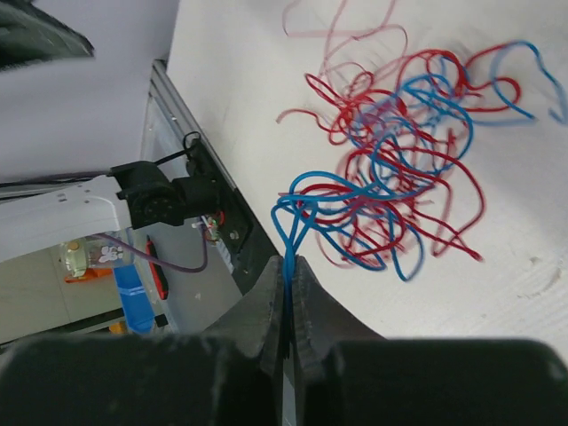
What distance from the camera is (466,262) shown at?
0.295 meters

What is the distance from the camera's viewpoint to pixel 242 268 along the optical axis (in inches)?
22.74

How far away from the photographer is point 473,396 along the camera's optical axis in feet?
0.096

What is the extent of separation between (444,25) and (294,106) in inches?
7.19

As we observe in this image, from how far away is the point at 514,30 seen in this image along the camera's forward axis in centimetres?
24.4

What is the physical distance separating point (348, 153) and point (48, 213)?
36.8 centimetres

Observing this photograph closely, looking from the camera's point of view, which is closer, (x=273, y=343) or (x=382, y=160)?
(x=273, y=343)

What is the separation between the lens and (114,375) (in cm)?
3.1

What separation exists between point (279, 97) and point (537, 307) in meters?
0.329

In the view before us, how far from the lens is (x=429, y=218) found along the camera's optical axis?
1.033ft

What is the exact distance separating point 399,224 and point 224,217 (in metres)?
0.313

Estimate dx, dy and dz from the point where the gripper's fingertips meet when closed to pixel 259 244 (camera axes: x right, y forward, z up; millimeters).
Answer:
(-36, 383, -24)

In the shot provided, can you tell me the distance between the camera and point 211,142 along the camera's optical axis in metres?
0.594

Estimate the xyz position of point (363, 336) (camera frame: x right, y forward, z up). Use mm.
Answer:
(15, 71, -23)

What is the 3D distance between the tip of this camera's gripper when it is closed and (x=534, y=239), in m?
0.198

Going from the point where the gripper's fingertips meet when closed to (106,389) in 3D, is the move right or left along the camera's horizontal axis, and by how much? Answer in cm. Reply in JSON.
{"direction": "left", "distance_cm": 1.6}

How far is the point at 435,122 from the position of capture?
0.298 meters

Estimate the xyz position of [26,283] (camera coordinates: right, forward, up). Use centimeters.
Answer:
(-170.8, 255.3, -46.8)

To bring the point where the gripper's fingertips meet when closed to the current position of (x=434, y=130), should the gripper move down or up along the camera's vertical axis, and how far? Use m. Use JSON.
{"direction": "up", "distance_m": 0.084}

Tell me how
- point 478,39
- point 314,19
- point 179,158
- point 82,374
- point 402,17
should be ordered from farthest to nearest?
point 179,158 > point 314,19 > point 402,17 > point 478,39 > point 82,374

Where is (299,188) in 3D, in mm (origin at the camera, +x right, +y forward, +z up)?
(18, 445, 28)

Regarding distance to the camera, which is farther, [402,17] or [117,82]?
[117,82]

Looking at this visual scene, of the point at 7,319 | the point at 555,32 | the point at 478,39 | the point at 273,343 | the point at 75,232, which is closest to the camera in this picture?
the point at 273,343

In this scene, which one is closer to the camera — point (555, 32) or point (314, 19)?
point (555, 32)

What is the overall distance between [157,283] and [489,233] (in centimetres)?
74.8

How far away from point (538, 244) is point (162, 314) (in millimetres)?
839

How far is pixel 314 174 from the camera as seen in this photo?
418 millimetres
